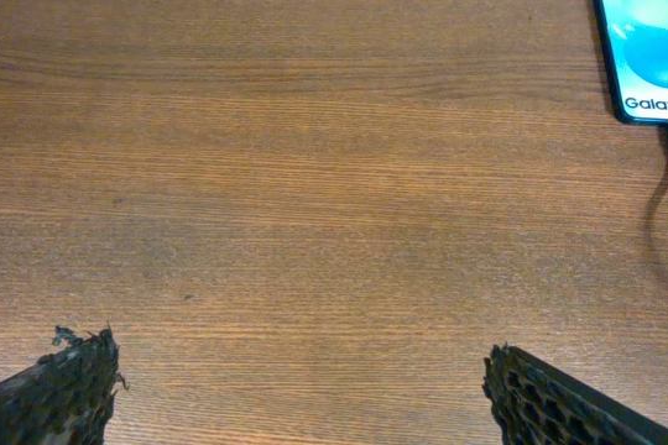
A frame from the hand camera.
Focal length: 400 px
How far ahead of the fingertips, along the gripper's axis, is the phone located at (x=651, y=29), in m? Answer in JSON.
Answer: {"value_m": 0.268}
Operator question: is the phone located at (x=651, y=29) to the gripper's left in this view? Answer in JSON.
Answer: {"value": false}
